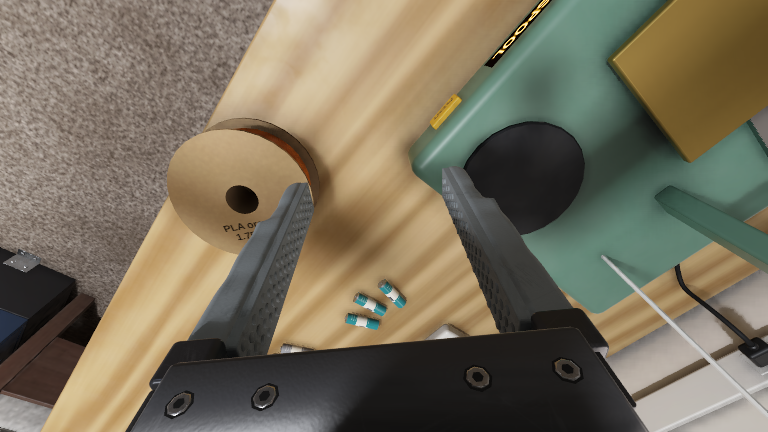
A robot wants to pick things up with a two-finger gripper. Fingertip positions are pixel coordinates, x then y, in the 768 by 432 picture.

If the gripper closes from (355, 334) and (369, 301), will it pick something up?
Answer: No

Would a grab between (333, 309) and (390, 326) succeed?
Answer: Yes

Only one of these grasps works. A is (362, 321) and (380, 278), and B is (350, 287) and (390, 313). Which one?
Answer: B

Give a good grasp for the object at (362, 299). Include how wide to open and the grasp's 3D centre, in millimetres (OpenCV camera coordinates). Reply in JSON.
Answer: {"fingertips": [[363, 311], [378, 290]], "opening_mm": 44, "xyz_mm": [-19, 120, 446]}

